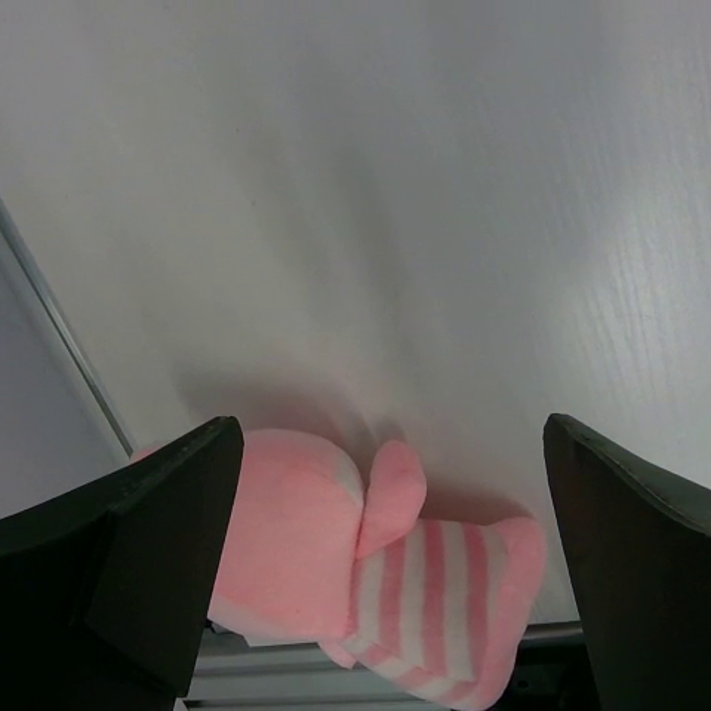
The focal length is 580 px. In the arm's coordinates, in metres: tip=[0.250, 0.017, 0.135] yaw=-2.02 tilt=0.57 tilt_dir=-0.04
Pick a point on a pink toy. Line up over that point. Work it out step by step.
Pink toy: pixel (424, 600)
Where the gripper would land: (461, 308)
Offset right in the image ≈ -0.003 m
Offset up in the image ≈ -0.113 m
Image right, in the arm's axes = (cos(yaw), sin(yaw)) = (cos(-2.02), sin(-2.02)) = (-0.434, -0.901)
Image up, in the arm's axes = (-sin(yaw), cos(yaw)) = (0.901, -0.434)
Move = offset right · image right + offset up · image up = -0.003 · (-0.434, -0.901) + (-0.113) · (0.901, -0.434) = (-0.101, 0.052) m
New position = tip + move = (0.250, 0.017) + (-0.101, 0.052) = (0.149, 0.069) m
Length of the move = √((-0.101)² + 0.052²) = 0.114 m
Lined up already (within 0.02 m)? 0.114 ≥ 0.02, so no
